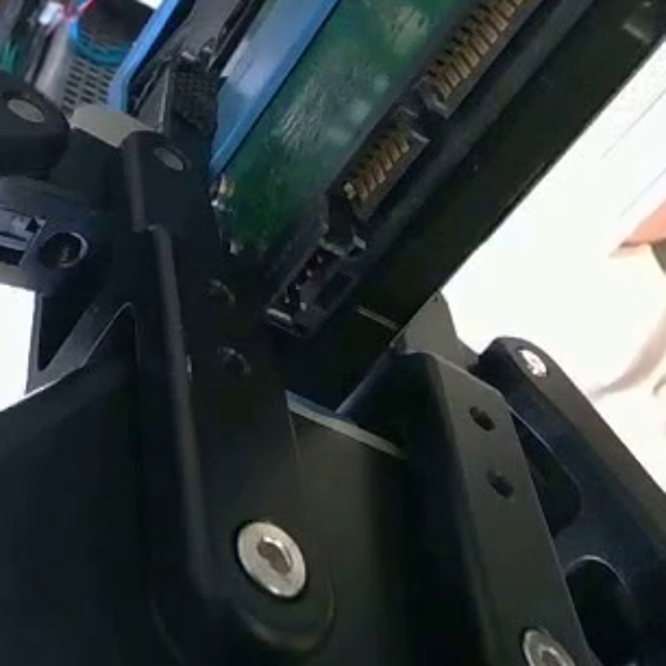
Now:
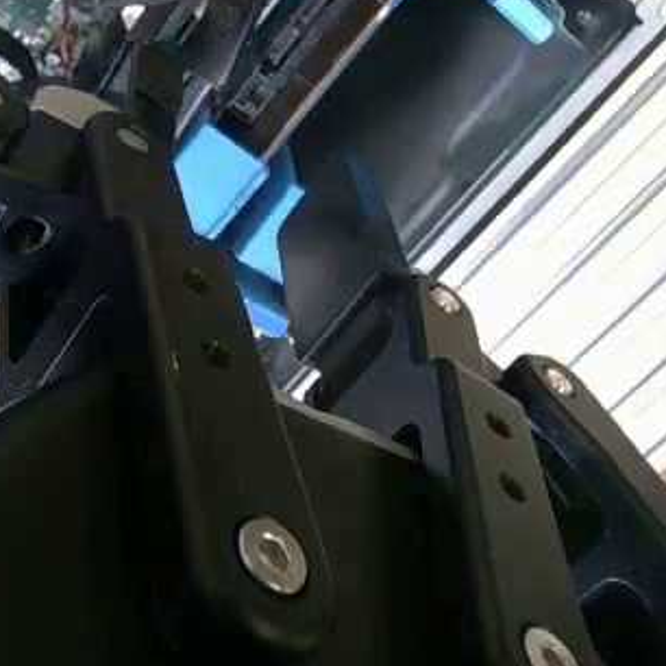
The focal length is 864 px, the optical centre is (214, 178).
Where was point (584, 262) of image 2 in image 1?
hidden
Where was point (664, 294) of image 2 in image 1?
hidden
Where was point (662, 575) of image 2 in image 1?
on the gripper
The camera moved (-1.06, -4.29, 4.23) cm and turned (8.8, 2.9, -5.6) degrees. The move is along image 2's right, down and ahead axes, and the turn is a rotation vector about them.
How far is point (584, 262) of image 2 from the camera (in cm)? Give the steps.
In image 1: hidden, so can't triangulate
Depth ≈ 41.4 cm
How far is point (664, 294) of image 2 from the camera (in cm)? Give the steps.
In image 1: hidden, so can't triangulate
Depth ≈ 42.2 cm
